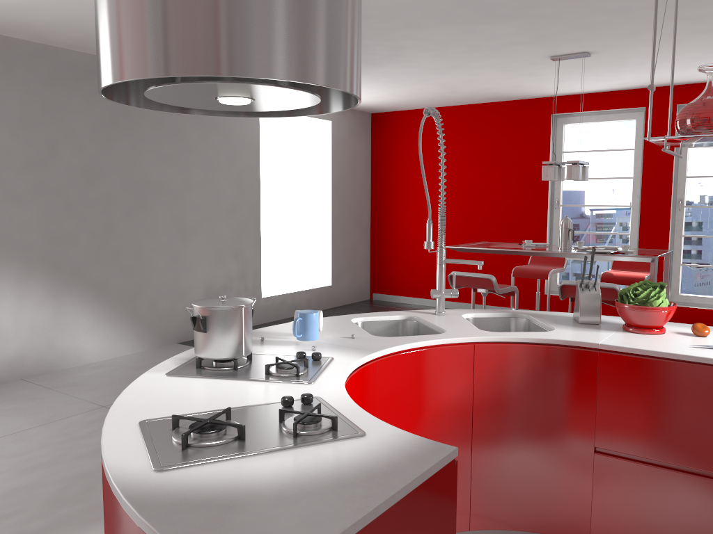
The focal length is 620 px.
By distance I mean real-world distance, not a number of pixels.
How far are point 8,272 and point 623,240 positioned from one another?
239 inches

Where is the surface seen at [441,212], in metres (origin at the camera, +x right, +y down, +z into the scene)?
(0.38, -0.25, 2.78)

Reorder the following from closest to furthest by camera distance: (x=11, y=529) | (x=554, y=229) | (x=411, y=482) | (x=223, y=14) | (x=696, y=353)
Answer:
(x=411, y=482) < (x=223, y=14) < (x=696, y=353) < (x=11, y=529) < (x=554, y=229)

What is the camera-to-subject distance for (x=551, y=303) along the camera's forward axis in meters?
7.31

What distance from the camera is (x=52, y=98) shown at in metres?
4.88

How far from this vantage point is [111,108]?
5.30 metres

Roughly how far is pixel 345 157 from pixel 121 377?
170 inches

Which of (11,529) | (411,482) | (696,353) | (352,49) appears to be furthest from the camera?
(11,529)

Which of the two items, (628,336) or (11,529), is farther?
(11,529)

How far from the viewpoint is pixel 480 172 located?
303 inches

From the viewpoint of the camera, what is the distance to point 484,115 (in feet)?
24.9

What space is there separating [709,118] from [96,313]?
477 centimetres

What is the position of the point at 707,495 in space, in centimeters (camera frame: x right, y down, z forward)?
(120, 78, 211)

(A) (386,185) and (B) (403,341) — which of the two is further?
(A) (386,185)

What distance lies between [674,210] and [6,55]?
252 inches

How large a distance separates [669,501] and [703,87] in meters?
5.40

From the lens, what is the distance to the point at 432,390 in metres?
2.34

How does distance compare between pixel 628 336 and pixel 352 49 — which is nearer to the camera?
pixel 352 49

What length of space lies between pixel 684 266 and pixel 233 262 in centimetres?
481

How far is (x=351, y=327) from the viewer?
253 cm

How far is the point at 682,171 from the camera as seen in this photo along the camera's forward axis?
6.50 meters

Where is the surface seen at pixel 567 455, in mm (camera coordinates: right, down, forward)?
(811, 725, 2369)

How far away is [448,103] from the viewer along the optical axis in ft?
25.0
